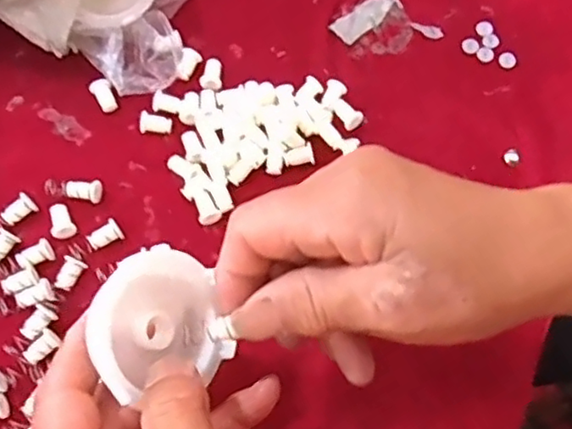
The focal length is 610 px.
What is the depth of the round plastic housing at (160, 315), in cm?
22.8
